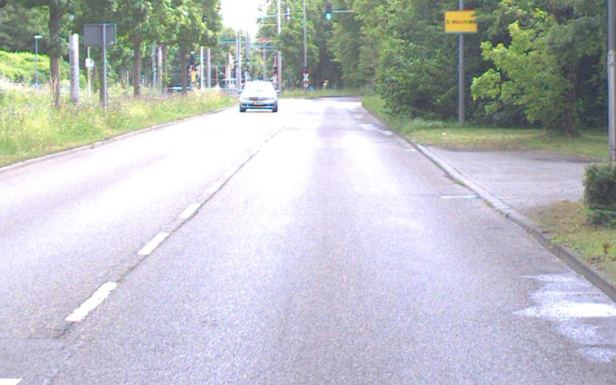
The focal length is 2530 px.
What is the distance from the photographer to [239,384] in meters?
13.0

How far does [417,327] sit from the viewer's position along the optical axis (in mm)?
15846

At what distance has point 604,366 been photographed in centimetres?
1370

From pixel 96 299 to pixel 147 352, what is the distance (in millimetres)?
3195

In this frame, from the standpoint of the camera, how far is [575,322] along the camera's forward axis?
1608cm

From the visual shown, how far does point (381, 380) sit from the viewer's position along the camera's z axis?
13.1 metres

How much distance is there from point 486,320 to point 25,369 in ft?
12.5

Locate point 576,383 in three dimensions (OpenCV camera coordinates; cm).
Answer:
(138, 97, 1305)

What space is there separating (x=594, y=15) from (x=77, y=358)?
41.6m

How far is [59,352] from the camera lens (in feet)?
47.3

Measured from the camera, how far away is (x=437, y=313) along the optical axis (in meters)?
16.7

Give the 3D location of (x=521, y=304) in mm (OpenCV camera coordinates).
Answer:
(1453, 753, 17237)

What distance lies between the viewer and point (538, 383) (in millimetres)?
12979

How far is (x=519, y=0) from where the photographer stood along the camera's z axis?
66.9m

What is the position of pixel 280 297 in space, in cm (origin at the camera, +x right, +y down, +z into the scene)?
(-19, 73, 1794)

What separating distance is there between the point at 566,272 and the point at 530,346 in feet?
17.8

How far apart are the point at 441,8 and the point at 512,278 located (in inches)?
2147
